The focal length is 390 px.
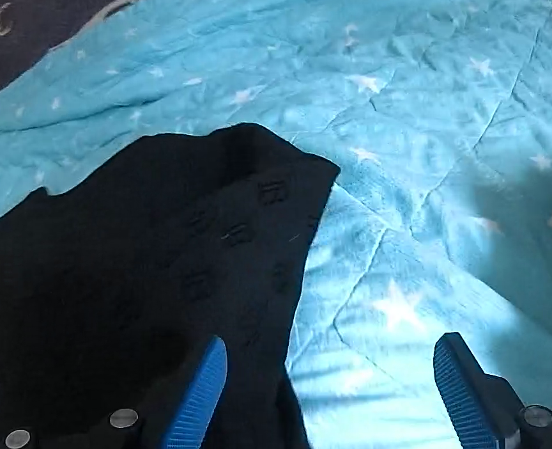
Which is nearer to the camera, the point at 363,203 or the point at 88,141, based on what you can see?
the point at 363,203

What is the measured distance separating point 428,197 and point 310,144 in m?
0.10

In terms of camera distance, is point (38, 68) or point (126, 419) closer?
point (126, 419)

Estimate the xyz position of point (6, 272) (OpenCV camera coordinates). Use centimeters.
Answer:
(-26.4, 4.3, 31.6)

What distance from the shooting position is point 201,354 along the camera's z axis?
4.18 inches

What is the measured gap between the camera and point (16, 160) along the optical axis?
63.4 cm

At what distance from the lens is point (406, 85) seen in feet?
1.06

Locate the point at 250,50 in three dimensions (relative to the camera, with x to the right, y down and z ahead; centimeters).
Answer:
(-4.3, -25.0, 53.0)

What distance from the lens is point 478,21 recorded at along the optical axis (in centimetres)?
40.5

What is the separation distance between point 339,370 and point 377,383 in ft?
0.07

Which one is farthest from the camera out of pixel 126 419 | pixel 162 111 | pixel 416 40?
pixel 162 111

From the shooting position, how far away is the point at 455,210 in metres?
0.23

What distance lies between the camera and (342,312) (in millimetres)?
202

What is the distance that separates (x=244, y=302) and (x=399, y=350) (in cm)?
8.0

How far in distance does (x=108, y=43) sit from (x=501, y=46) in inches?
23.99

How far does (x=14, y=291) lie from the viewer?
295mm

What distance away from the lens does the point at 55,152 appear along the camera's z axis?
1.937 ft

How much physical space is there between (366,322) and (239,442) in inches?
3.45

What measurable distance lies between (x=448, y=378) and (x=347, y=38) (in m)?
0.46

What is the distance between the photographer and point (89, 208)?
0.31 m

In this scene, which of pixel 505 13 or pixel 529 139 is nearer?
pixel 529 139

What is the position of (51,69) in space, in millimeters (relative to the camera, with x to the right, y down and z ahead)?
(-451, -301, 643)

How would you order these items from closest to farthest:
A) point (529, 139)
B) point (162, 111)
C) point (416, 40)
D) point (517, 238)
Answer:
point (517, 238) < point (529, 139) < point (416, 40) < point (162, 111)
